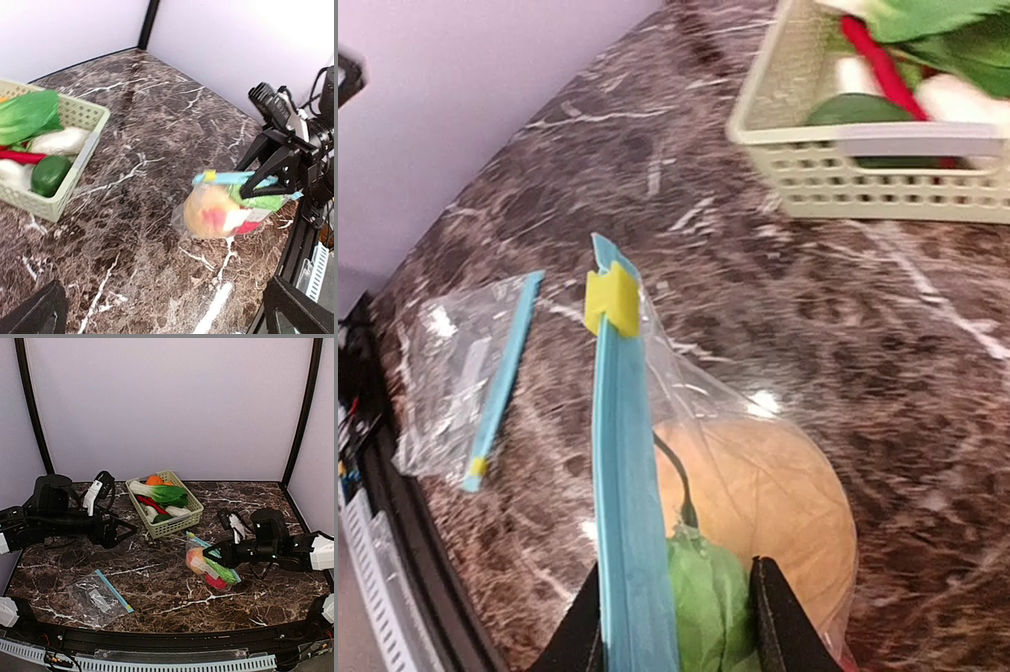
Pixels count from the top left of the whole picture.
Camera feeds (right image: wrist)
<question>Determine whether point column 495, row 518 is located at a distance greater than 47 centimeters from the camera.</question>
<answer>no</answer>
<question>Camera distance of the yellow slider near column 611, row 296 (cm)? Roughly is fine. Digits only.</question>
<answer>9</answer>
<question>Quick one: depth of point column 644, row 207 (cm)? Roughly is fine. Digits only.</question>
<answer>39</answer>
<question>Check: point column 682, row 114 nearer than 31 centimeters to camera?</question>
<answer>no</answer>
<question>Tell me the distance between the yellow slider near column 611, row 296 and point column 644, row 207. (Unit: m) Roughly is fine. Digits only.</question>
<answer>0.32</answer>
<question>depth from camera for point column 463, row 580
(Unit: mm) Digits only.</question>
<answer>292</answer>
